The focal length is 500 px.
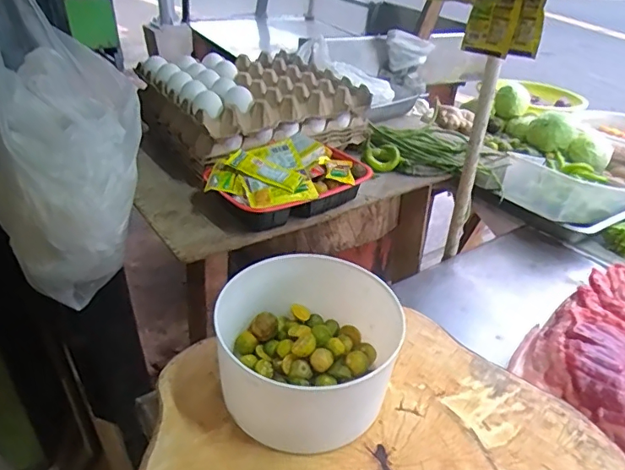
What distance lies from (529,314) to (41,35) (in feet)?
2.569

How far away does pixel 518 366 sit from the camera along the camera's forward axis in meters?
0.629

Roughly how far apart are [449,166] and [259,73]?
0.364 metres

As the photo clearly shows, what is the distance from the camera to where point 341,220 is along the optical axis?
0.782 m

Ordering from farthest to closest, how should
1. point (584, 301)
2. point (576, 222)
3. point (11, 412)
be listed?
point (11, 412) → point (576, 222) → point (584, 301)

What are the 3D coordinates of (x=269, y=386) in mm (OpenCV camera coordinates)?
(-36, 127, 418)

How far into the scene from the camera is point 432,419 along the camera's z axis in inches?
18.61

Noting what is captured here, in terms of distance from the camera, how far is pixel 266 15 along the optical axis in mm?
2075

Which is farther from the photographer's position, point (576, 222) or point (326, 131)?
point (576, 222)

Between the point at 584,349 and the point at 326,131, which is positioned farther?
the point at 326,131

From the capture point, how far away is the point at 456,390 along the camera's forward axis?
19.84 inches

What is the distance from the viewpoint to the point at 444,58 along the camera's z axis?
1.362 metres

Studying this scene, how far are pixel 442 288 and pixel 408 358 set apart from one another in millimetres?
275

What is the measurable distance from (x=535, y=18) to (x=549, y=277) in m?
0.409

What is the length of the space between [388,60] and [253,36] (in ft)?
3.315

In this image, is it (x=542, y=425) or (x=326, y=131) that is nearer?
(x=542, y=425)

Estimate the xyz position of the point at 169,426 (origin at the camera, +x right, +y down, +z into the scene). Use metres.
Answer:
(-0.128, 0.172, 0.448)

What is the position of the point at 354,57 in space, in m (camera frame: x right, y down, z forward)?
(0.101, -0.425, 1.202)

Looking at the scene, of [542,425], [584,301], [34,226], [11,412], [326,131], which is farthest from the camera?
[11,412]

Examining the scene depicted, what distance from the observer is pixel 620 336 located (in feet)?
2.068

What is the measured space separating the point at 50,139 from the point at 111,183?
85mm

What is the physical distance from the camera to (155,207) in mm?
670

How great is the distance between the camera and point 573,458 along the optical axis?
44.8 centimetres
